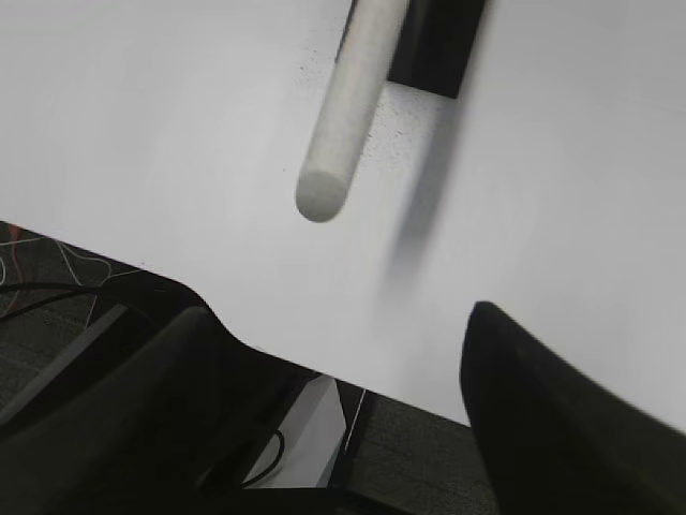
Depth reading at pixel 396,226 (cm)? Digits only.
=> 32.4
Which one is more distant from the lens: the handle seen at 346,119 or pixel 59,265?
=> pixel 59,265
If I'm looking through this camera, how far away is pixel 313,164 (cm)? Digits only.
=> 18.0
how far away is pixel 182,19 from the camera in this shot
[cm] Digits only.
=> 34.2
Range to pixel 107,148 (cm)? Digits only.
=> 34.5
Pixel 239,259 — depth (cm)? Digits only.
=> 33.4
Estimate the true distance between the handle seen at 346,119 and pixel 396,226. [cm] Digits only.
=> 15.1
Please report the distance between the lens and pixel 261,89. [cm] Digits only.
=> 33.5
